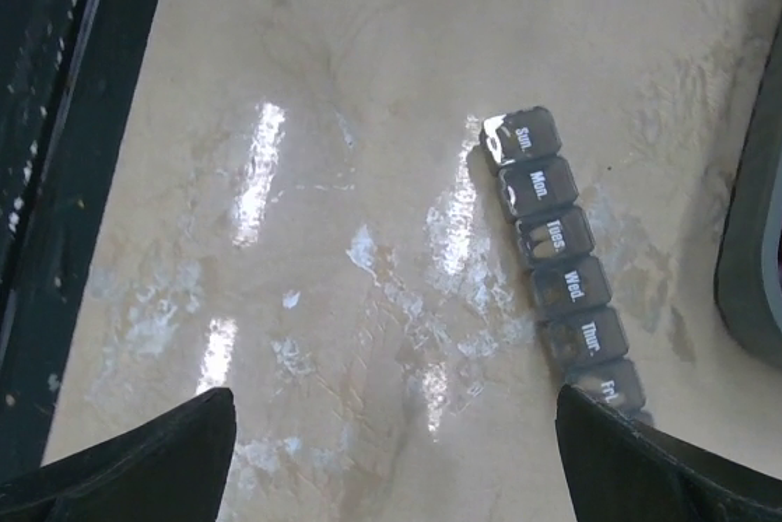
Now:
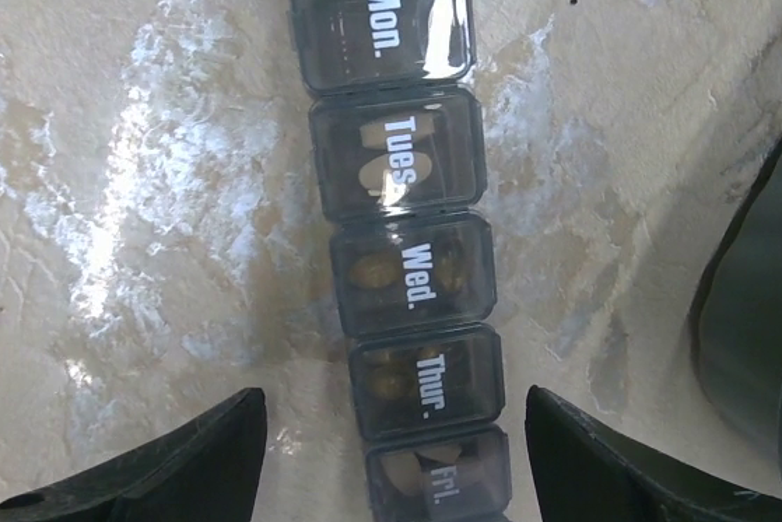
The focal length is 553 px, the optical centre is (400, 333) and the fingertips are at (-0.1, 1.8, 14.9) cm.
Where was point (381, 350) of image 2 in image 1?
[561, 324]
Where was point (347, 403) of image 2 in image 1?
[543, 371]
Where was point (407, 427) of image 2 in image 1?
[583, 362]
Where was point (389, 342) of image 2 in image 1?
[565, 319]
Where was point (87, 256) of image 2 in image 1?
[411, 309]
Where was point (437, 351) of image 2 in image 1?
[590, 321]
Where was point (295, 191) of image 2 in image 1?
[502, 266]
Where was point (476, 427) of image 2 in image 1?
[617, 360]
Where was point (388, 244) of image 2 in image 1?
[556, 273]
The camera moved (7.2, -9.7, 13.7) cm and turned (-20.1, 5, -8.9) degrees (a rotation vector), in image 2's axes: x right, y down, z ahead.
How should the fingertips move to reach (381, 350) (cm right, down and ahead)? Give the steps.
In image 1: (561, 324)
Lens distortion: small
Corrected for the turn = (561, 324) rotated by (20.1, -5, 8.9) degrees = (533, 147)
Shift in y = 147 - 350 = -203 px
Pixels from centre = 147 - 333 = -186 px
Depth = (focal length * move down - pixels from centre * move ahead) / shift = (553 * (-9.7) - (-186) * 13.7) / (-203) = (-5364.1 - (-2548.2)) / (-203) = -2815.9 / (-203) = 13.9 cm
Right of the camera = (x - centre x) * depth / focal length = (381 - 400) * 13.9 / 553 = -0.5 cm
Down from the camera = (y - centre y) * depth / focal length = (350 - 333) * 13.9 / 553 = 0.4 cm
Offset = (right, down, depth) - fingertips = (-0.5, 0.4, 13.9) - (-0.1, 1.8, 14.9) = (-0.4, -1.4, -1.0) cm
Between the fingers? maybe
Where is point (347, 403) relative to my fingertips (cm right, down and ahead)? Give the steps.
In image 1: (543, 371)
Lens distortion: small
Corrected for the turn = (543, 371) rotated by (20.1, -5, 8.9) degrees = (504, 193)
Shift in y = 193 - 403 = -210 px
Pixels from centre = 193 - 333 = -140 px
Depth = (focal length * move down - pixels from centre * move ahead) / shift = (553 * (-9.7) - (-140) * 13.7) / (-210) = (-5364.1 - (-1918)) / (-210) = -3446.1 / (-210) = 16.4 cm
Right of the camera = (x - centre x) * depth / focal length = (347 - 400) * 16.4 / 553 = -1.6 cm
Down from the camera = (y - centre y) * depth / focal length = (403 - 333) * 16.4 / 553 = 2.1 cm
Offset = (right, down, depth) - fingertips = (-1.6, 2.1, 16.4) - (-0.1, 1.8, 14.9) = (-1.5, 0.3, 1.5) cm
Between the fingers? maybe
